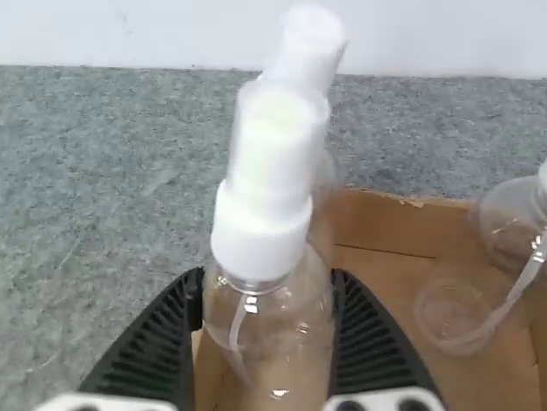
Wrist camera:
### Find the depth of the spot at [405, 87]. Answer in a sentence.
In this image, the depth of the spot at [405, 87] is roughly 29.7 centimeters.

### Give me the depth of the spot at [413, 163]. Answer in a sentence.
The image puts the spot at [413, 163] at a depth of 26.0 centimeters.

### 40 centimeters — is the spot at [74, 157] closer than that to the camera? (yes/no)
yes

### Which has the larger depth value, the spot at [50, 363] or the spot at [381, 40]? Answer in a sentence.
Between the spot at [50, 363] and the spot at [381, 40], the more distant from the lens is the spot at [381, 40].

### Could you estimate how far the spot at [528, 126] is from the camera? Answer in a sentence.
The range from the camera to the spot at [528, 126] is 27.0 centimeters.

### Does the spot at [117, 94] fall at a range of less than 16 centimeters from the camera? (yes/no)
no

